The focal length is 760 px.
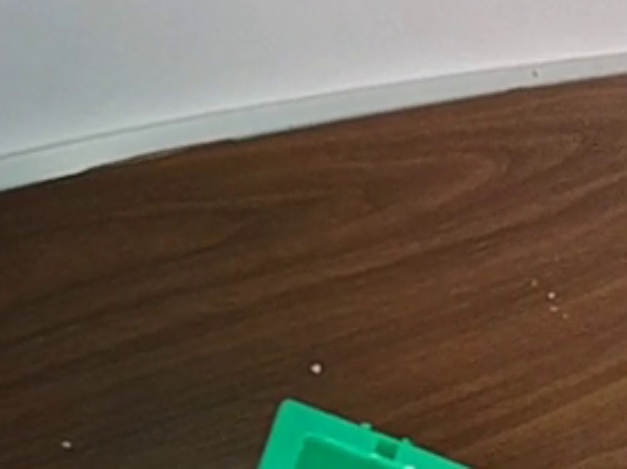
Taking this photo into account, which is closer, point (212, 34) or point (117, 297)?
point (117, 297)

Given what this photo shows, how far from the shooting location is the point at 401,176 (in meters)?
0.415

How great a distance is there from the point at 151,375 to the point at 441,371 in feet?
0.434

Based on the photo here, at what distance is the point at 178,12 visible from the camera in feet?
1.148

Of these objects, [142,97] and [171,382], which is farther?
[142,97]

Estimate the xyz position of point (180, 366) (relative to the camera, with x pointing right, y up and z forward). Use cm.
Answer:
(-5.5, -5.5, 30.8)

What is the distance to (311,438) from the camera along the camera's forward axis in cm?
21.9

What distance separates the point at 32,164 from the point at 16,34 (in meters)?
0.070

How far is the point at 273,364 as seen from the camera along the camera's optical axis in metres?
0.321

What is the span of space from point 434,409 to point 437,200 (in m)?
0.126

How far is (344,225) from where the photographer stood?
381 millimetres

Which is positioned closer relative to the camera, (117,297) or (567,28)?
(117,297)

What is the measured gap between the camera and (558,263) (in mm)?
407

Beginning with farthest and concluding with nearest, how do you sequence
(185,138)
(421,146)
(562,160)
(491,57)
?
(491,57), (562,160), (421,146), (185,138)

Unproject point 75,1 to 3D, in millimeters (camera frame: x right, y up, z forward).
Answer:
(-103, 105, 313)

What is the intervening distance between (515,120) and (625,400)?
19.7 cm

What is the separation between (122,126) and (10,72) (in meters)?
0.077

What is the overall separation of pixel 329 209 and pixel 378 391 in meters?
0.102

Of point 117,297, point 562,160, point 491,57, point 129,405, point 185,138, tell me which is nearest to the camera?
point 129,405

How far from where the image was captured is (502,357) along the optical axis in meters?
0.357

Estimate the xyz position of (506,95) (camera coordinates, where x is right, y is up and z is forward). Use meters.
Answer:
(0.130, 0.093, 0.491)

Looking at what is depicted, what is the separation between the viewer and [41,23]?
0.314 m

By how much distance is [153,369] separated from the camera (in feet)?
0.998
